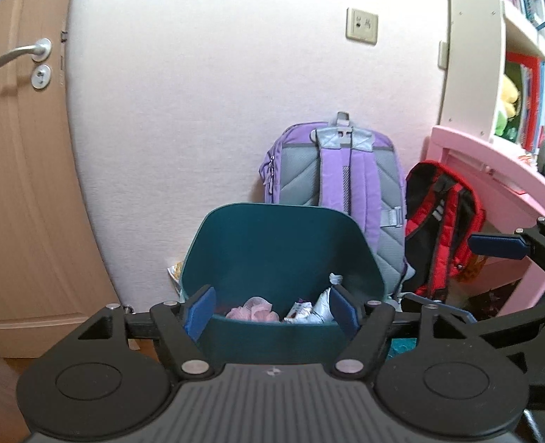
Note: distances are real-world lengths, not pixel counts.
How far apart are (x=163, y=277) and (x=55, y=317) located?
16.89 inches

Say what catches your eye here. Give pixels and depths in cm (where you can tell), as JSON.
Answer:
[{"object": "purple-and-grey fabric backpack", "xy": [346, 179], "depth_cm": 53.7}, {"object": "teal plastic bin", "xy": [276, 340], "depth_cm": 22.7}, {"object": "wooden floor", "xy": [16, 365]}, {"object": "red-and-black backpack", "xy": [441, 235], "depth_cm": 52.8}]

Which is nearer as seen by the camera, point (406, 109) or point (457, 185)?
point (457, 185)

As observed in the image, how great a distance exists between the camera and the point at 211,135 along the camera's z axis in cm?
56.8

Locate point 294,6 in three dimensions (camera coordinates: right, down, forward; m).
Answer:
(0.047, -0.476, 0.434)

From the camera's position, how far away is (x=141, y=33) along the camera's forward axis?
41.2cm

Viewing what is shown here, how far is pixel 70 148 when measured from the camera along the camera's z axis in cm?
44.2

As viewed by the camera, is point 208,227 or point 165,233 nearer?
point 208,227

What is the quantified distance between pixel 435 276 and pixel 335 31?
60.7 centimetres

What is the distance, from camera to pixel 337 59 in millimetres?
512

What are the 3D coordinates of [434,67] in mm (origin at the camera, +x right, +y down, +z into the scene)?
(441, -424, 528)

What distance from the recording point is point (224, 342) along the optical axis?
0.772ft

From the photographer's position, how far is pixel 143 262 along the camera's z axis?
2.349 feet

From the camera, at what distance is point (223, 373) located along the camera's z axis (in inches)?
2.21

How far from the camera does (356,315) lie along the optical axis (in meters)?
0.10

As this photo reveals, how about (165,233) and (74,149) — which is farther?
(165,233)

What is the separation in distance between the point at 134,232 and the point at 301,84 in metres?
0.58

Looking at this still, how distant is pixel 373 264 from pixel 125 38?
2.128ft
